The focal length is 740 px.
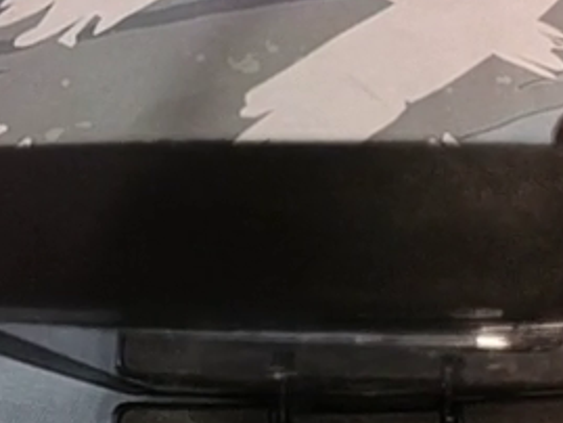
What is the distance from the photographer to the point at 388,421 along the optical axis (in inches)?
4.04

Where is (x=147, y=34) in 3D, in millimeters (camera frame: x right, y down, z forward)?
(-23, -31, 126)

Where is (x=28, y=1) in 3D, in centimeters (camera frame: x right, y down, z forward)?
(-4.7, -3.9, 12.8)

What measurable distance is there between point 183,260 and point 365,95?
3.44 inches

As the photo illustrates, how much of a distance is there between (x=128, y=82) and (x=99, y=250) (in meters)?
0.085

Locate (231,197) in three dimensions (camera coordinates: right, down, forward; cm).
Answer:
(-0.3, -0.1, 4.3)

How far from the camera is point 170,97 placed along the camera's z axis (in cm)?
12.1

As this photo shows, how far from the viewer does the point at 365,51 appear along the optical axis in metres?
0.127

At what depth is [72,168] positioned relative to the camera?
4.3cm

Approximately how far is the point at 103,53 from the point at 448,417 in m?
0.082

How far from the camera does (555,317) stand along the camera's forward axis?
0.040 m

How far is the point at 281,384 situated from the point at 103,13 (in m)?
0.077

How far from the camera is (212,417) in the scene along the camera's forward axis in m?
0.102

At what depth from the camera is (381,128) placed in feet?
0.399

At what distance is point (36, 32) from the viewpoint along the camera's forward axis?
126mm

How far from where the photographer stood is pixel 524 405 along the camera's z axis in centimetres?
10.2
